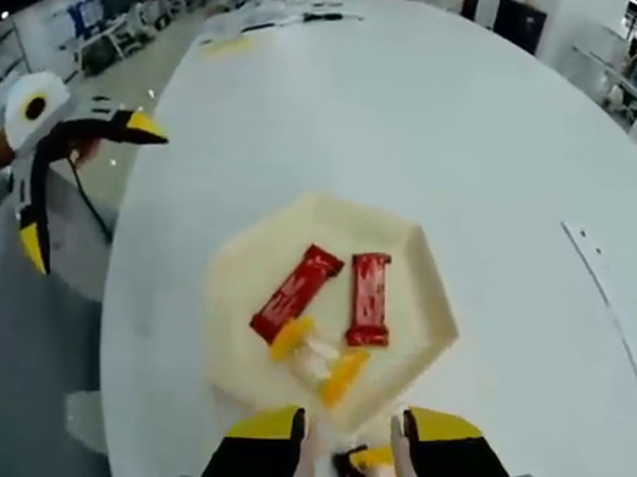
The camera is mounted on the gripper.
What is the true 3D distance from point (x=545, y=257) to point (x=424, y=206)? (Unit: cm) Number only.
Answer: 15.8
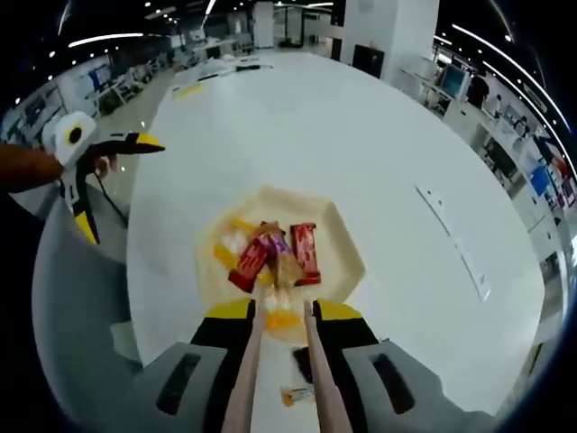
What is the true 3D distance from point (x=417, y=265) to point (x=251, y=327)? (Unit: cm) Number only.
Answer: 28.8
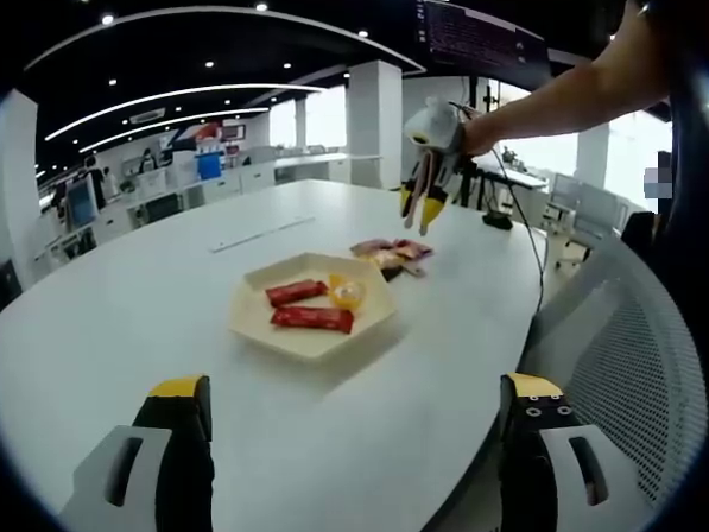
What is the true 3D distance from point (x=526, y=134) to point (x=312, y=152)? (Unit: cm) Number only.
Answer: 443.8
